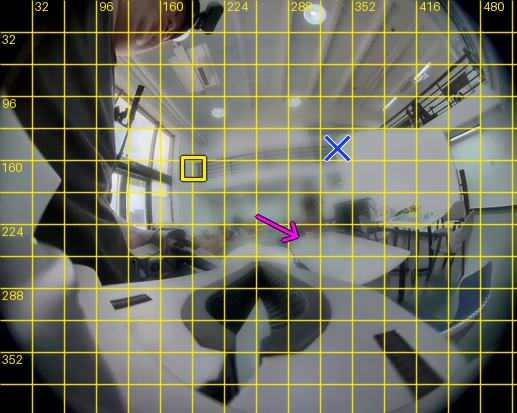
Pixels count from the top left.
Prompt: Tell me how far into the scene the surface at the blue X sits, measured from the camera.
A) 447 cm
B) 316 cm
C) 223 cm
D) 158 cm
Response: A) 447 cm

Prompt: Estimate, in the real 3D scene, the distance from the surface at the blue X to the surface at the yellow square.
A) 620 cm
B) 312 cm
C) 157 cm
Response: A) 620 cm

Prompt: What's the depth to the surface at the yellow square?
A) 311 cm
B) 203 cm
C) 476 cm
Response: C) 476 cm

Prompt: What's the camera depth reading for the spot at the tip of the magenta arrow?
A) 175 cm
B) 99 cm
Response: A) 175 cm

